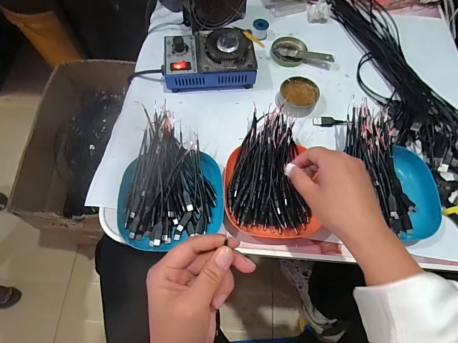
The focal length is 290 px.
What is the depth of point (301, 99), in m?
0.47
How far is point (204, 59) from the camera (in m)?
0.46
